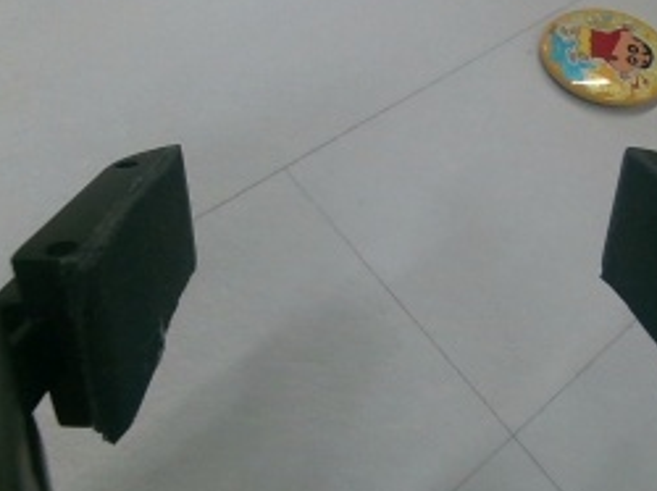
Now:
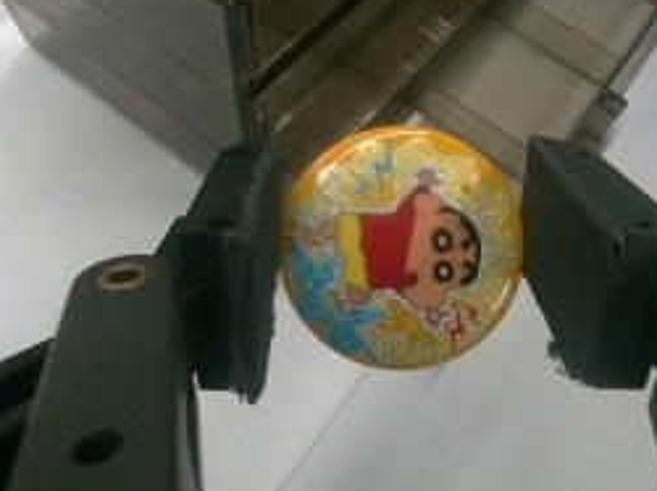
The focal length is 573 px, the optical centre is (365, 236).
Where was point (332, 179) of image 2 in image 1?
moved
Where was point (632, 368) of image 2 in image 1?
on the gripper
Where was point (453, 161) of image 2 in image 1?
moved
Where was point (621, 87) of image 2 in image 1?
out of view
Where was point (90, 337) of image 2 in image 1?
on the gripper
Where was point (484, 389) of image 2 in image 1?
out of view
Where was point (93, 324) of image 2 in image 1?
on the gripper
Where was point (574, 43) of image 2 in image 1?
out of view
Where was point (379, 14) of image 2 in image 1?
out of view
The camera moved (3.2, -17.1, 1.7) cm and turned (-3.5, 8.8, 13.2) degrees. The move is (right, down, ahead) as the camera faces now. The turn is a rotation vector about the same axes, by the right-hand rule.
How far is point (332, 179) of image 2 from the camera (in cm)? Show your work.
Same point in image 1: it moved, so can't triangulate
Estimated depth ≈ 9.2 cm
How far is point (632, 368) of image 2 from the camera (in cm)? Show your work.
Same point in image 1: it moves with the camera, so can't triangulate
Estimated depth ≈ 7.8 cm
